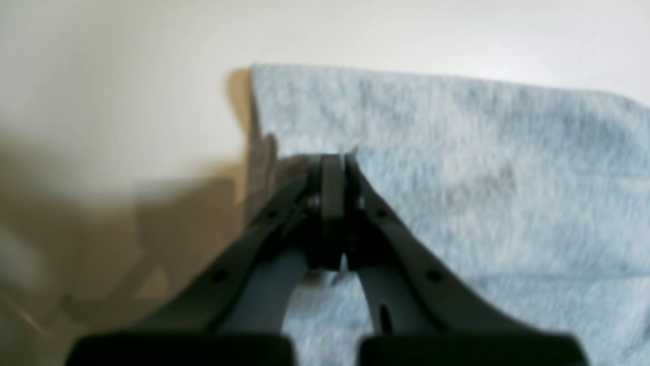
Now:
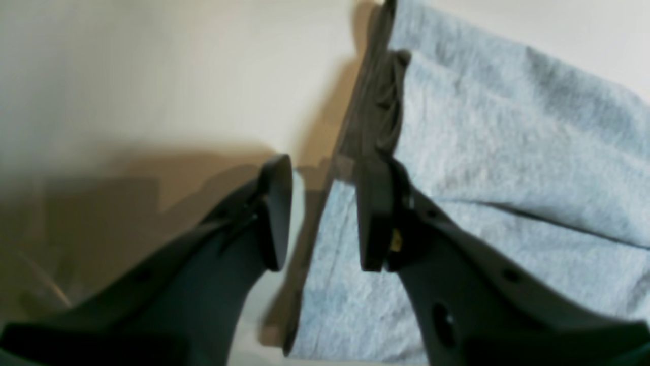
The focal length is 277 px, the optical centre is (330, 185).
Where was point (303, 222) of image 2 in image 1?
hidden
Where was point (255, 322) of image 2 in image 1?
out of view
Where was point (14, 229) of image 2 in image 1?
out of view
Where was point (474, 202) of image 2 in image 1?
hidden
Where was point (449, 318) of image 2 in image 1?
on the gripper
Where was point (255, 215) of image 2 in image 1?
on the gripper
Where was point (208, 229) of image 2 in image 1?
on the gripper
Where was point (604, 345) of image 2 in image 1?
on the gripper
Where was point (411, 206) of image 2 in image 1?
on the gripper
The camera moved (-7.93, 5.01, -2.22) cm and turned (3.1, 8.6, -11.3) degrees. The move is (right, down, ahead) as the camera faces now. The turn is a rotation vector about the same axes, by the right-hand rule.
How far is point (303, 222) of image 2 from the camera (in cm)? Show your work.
In image 1: hidden, so can't triangulate
Depth by eye ≈ 16.0 cm
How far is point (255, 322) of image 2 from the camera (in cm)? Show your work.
In image 1: out of view, so can't triangulate
Depth by eye ≈ 16.8 cm
